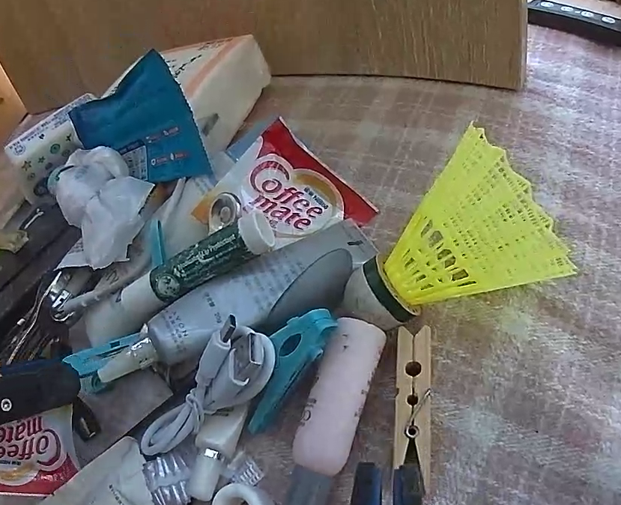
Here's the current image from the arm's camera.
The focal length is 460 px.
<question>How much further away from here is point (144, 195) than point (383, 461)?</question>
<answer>65 mm</answer>
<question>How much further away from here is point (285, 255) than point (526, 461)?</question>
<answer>56 mm</answer>
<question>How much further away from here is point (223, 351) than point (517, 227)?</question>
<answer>23 mm</answer>
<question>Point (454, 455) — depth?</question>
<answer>140 mm</answer>
